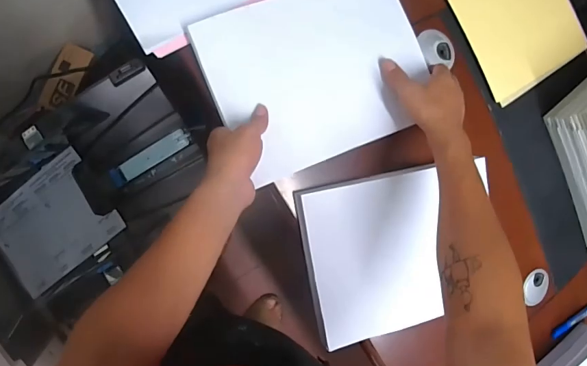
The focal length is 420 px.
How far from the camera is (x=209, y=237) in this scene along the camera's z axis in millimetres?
393

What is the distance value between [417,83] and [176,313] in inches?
14.66

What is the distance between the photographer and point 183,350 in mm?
493

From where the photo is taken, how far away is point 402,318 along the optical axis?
0.54m

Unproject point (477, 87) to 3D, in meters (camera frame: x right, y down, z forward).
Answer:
(0.284, -0.150, 0.594)

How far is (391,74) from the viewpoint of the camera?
511 mm

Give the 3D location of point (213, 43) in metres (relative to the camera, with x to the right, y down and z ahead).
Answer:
(-0.096, -0.171, 0.484)

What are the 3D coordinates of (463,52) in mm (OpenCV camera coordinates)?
(258, -200, 580)

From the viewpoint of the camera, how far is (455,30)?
57.1cm

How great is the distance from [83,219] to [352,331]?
1.950ft

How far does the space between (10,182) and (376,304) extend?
2.505 feet

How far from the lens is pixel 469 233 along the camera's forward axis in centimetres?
37.2

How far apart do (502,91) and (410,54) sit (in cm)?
18.0

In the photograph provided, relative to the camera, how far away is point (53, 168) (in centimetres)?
78.1

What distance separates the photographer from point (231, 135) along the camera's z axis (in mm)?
438

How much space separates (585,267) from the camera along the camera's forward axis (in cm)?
67.2
